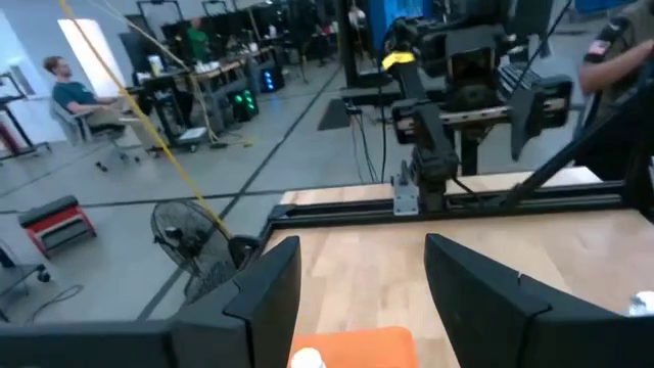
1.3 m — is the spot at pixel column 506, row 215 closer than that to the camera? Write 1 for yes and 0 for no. 1
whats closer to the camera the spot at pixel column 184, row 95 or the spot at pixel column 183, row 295 the spot at pixel column 183, row 295
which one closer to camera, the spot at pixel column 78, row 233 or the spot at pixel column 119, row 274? the spot at pixel column 119, row 274
